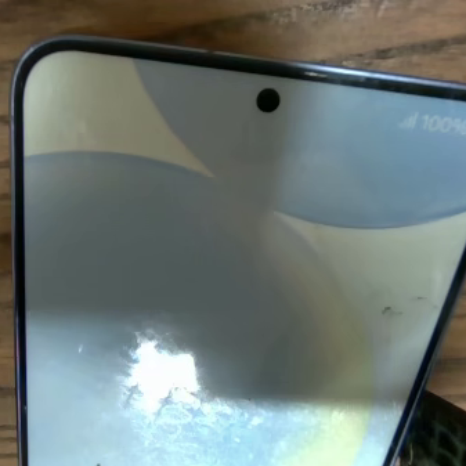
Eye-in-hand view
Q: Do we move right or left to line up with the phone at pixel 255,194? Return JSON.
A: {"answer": "right"}
